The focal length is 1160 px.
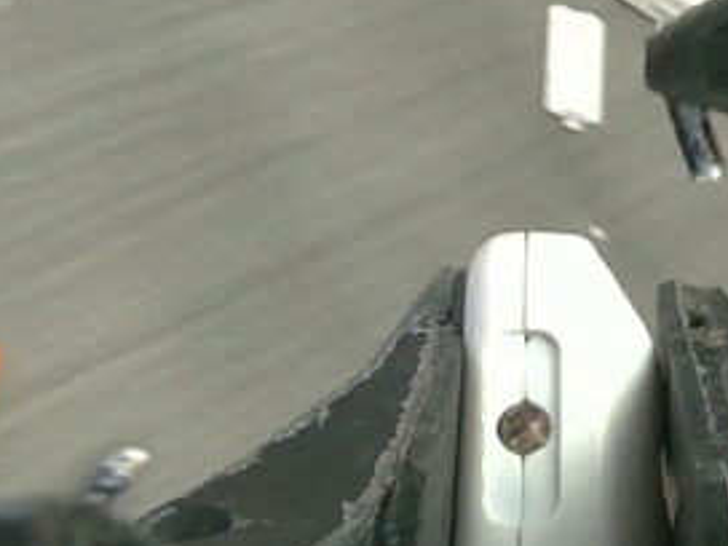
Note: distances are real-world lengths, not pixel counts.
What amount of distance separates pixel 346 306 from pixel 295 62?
0.10 meters

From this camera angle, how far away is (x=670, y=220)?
1.562ft

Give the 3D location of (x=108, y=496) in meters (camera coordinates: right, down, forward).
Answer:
(-0.075, 0.067, 0.387)

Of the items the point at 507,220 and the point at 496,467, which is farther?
the point at 507,220

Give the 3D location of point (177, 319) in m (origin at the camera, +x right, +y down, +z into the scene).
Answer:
(-0.060, 0.015, 0.415)

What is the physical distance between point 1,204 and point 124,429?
0.09 metres

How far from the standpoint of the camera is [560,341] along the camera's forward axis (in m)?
0.11

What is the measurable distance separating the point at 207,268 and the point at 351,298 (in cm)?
5.1

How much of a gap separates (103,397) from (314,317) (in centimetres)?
7.4

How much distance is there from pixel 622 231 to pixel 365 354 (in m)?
0.12

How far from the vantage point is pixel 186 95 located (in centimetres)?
44.8

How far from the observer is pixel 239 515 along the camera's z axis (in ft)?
0.26

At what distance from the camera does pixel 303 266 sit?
433mm

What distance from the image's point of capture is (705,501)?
85 millimetres

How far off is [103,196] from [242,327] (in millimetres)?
66

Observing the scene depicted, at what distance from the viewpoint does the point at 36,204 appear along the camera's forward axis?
1.376ft

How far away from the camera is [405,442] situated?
93 mm

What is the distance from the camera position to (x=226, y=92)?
452 millimetres

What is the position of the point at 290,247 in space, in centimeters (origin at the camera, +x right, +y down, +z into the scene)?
(-2.5, -1.0, 43.4)
